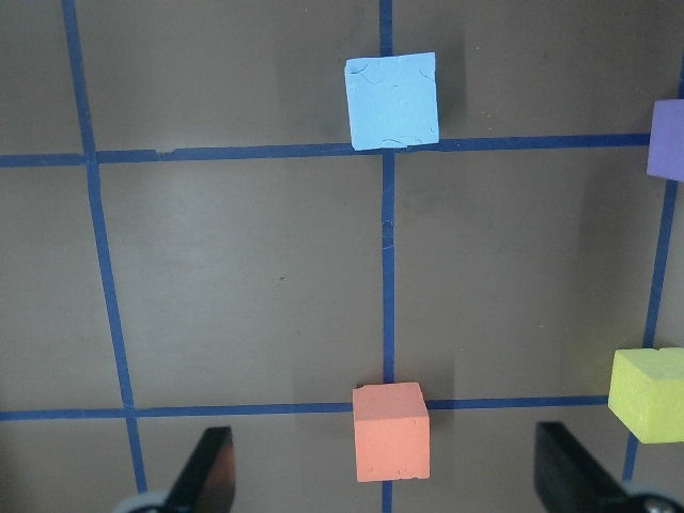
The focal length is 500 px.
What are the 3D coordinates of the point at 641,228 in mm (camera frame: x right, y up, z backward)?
(253, 24, -422)

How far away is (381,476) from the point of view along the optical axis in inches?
16.26

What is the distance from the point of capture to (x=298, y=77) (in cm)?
39.1

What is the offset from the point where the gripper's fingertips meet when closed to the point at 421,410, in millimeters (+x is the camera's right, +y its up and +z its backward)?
(52, -70, -250)

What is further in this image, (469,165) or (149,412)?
(149,412)

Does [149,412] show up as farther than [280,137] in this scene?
Yes

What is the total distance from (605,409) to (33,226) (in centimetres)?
54.1

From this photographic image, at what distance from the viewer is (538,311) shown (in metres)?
0.442

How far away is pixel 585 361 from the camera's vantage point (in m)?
0.455

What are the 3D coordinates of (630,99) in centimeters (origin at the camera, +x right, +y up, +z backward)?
(22.7, 12.5, -39.4)

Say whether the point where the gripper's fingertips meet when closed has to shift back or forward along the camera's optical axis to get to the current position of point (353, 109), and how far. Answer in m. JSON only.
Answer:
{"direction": "forward", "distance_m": 0.179}

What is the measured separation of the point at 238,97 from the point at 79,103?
5.02 inches

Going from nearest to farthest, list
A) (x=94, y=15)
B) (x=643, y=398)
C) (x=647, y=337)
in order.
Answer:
(x=94, y=15)
(x=643, y=398)
(x=647, y=337)

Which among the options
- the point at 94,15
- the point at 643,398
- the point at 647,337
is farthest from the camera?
the point at 647,337

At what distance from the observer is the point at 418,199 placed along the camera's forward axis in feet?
1.364

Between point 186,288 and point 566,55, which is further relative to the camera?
point 186,288

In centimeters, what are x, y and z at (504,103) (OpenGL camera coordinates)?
(12.8, 12.2, -39.5)

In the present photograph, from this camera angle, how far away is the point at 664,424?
40.3cm

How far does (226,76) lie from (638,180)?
1.135 ft

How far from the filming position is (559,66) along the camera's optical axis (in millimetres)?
388

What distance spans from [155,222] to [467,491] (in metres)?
0.391

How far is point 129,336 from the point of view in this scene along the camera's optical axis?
44.9 centimetres

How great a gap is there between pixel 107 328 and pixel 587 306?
42.9cm

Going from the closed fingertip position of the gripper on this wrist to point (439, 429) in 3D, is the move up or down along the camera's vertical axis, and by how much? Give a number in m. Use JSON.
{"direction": "down", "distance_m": 0.107}

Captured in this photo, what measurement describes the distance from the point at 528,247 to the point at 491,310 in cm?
6.4

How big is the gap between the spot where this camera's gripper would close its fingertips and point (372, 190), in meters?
0.278

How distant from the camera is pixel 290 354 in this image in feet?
1.488
